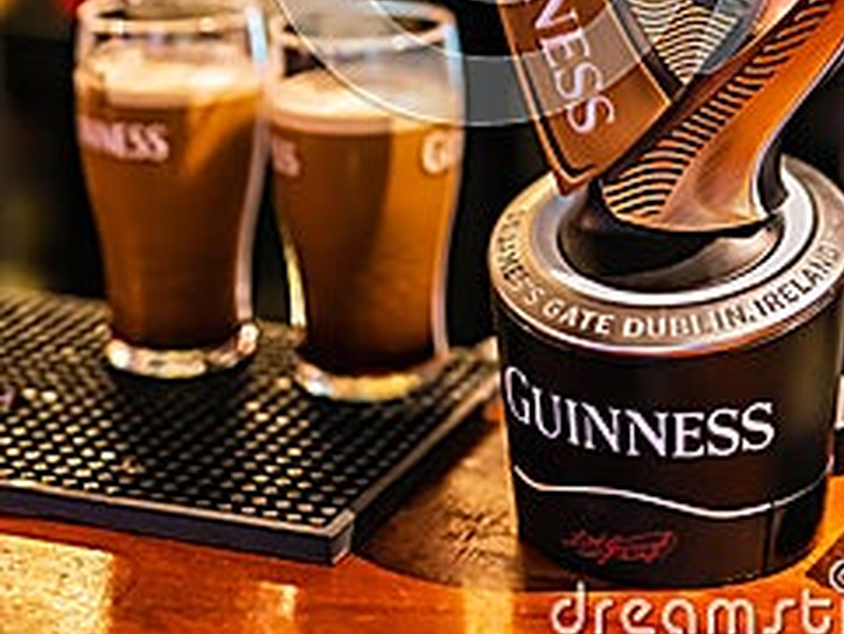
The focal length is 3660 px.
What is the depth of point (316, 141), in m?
1.367
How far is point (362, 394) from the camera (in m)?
1.376
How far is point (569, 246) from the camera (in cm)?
126.8
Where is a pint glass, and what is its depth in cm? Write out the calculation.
Location: (365, 190)
Endpoints: (365, 1), (365, 397)
Span in pixels = 397 − 1 = 396 px
Real span ≈ 14.9 cm
Depth = focal length × real span ÷ span in pixels = 3660 × 14.9 ÷ 396 = 137.7 cm
